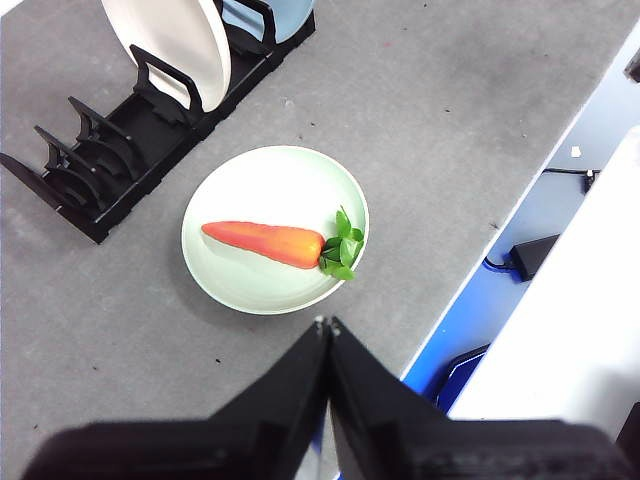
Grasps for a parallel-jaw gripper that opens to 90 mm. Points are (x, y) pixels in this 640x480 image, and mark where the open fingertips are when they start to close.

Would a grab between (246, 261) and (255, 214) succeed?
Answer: Yes

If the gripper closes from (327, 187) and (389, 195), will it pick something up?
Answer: No

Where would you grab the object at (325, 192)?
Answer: [[259, 269], [284, 216]]

